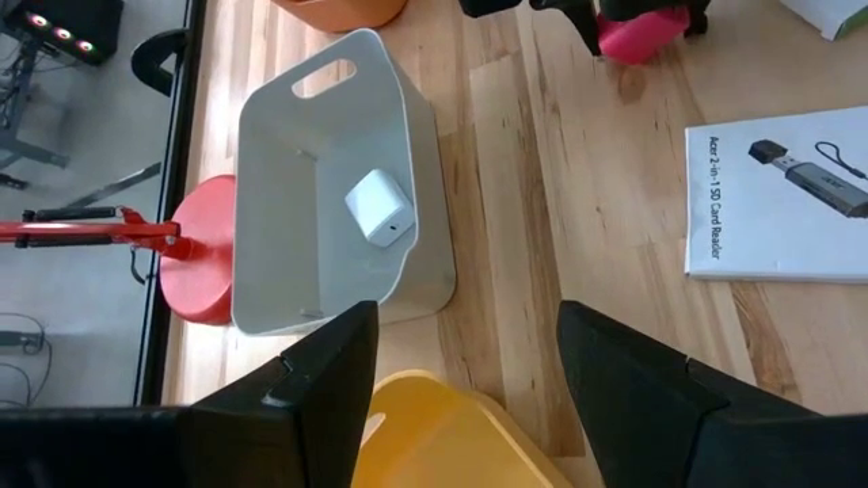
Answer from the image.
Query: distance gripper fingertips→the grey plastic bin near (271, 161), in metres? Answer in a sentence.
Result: Right now, the grey plastic bin near (271, 161) is 0.307 m from the gripper tips.
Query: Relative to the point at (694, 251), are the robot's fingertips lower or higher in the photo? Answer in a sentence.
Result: The robot's fingertips are lower in the photo.
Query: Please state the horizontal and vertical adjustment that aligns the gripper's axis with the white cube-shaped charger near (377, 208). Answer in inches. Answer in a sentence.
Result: It's 2.2 in left and 1.1 in down in the gripper's frame.
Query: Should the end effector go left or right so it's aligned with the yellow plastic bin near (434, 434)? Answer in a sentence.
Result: In this image, the yellow plastic bin near (434, 434) sits on the gripper's left.
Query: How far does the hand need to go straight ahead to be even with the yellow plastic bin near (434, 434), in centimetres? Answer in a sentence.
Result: Along the gripper's pointing direction, the yellow plastic bin near (434, 434) lies ahead of the fingertips by 13.0 cm.
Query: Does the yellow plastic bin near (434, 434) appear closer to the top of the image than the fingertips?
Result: No.
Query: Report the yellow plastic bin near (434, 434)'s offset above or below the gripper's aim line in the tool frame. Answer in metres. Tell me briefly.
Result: The gripper should go 0.156 m down.
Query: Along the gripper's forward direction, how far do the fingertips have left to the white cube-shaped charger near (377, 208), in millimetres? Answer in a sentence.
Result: Depth-wise, along the approach, the white cube-shaped charger near (377, 208) lies in front of the fingers by 220 mm.
